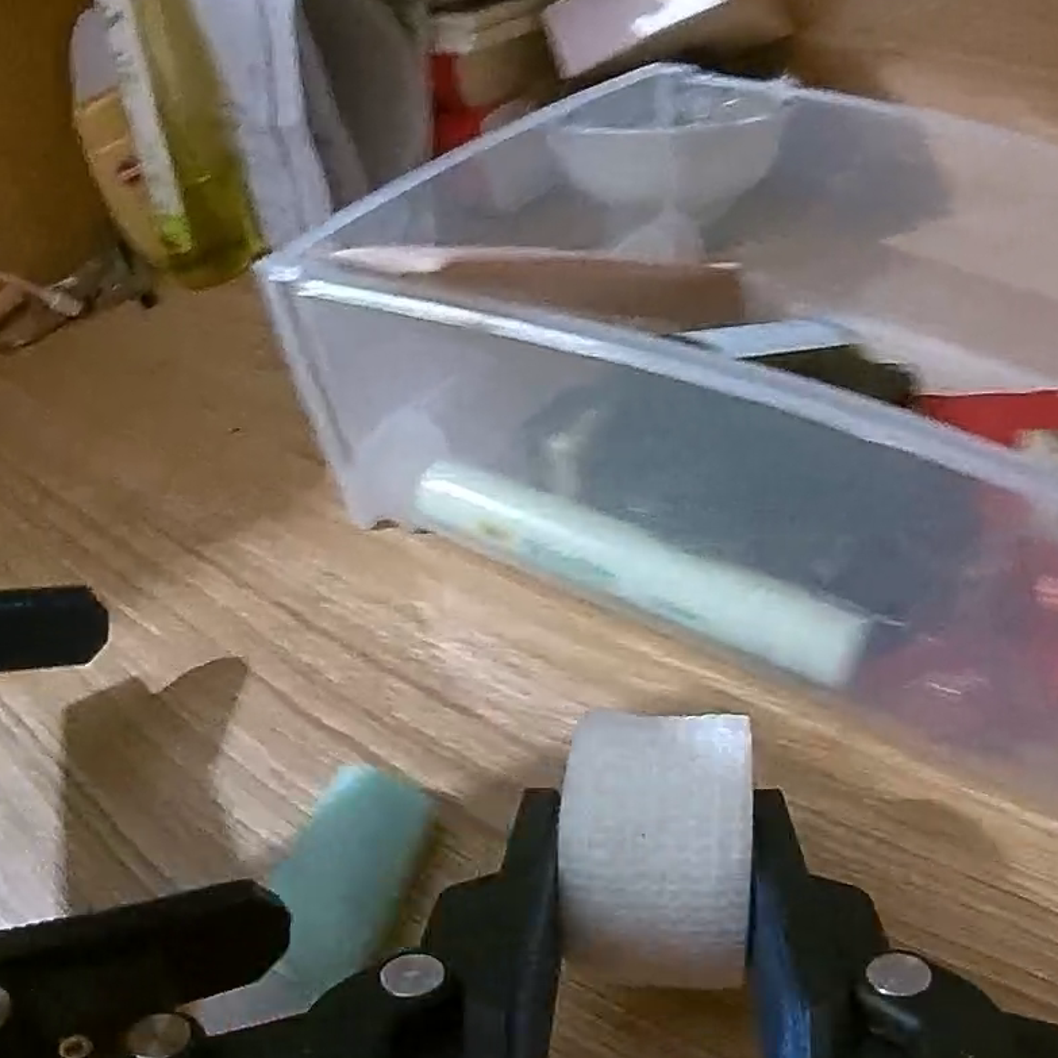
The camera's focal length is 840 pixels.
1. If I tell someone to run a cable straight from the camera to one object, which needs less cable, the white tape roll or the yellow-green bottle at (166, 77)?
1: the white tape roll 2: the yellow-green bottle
1
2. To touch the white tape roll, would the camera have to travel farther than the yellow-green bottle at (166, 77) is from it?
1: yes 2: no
2
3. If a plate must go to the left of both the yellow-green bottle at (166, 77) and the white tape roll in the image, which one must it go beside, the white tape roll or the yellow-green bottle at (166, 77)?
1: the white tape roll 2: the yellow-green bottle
2
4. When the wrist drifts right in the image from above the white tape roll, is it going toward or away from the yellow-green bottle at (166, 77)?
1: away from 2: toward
1
